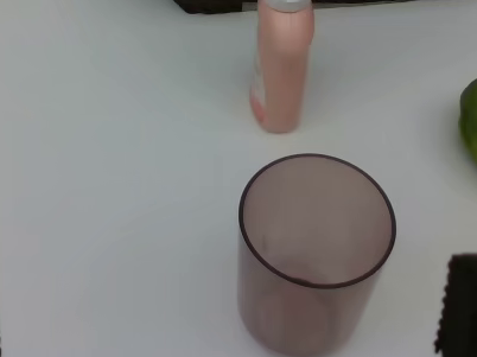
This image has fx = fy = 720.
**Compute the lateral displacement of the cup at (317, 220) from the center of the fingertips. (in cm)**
right 5.9

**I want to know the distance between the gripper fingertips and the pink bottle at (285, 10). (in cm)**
30.0

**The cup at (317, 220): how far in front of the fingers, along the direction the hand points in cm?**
21.5

